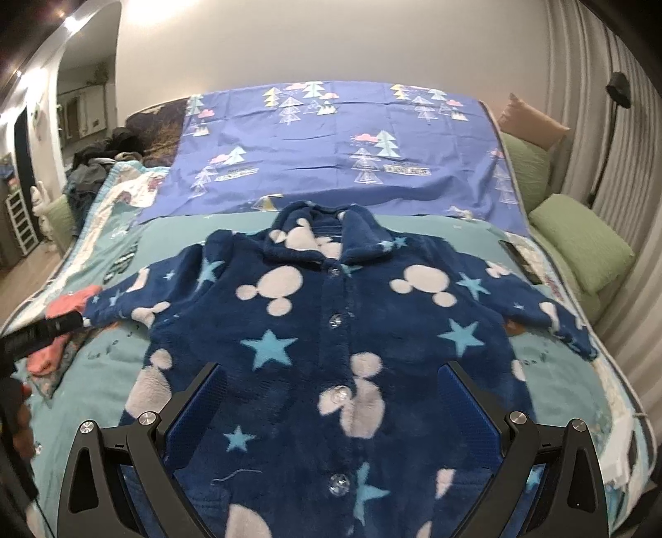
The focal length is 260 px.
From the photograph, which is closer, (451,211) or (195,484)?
(195,484)

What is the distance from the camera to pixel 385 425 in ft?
0.614

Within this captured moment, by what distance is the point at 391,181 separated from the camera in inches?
29.66

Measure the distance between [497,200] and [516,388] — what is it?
864 millimetres

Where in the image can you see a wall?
(137,13)

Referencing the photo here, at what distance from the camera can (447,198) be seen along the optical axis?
2.489 feet

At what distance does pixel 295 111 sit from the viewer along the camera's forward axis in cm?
88.4

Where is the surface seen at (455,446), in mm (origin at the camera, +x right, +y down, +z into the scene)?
(102, 129, 165)

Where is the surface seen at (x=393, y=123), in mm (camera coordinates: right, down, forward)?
(245, -680, 851)

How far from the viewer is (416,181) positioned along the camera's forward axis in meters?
0.756

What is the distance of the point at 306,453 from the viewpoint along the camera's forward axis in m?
0.164

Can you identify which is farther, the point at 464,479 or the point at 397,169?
the point at 397,169

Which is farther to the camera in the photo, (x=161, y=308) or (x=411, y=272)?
(x=411, y=272)

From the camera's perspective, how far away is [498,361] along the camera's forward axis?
0.223 meters

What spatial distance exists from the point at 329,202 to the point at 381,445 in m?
0.643

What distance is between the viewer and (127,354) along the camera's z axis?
235 millimetres

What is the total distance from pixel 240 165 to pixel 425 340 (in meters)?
0.884

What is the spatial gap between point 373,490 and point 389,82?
4.622ft
